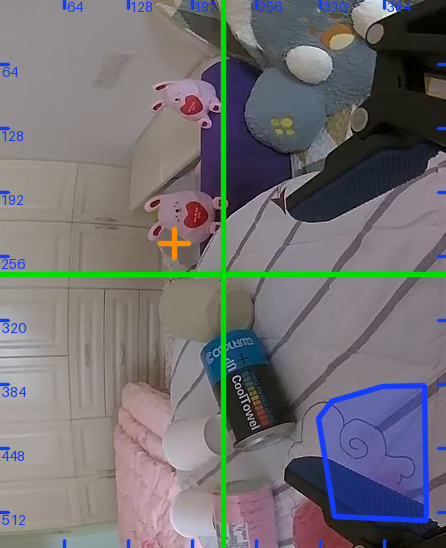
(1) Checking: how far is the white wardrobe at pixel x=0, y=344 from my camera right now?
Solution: ~64.4 inches
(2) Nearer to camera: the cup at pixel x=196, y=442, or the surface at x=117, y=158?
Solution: the cup at pixel x=196, y=442
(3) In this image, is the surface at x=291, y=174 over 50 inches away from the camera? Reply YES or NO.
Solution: NO
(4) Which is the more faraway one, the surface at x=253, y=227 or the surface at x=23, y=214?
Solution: the surface at x=23, y=214
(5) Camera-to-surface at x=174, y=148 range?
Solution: ~50.5 inches
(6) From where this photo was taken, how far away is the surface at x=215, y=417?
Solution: ~15.0 inches
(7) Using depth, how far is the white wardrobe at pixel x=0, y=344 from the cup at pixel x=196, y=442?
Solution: ~69.8 inches
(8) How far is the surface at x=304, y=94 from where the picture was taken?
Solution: ~25.3 inches
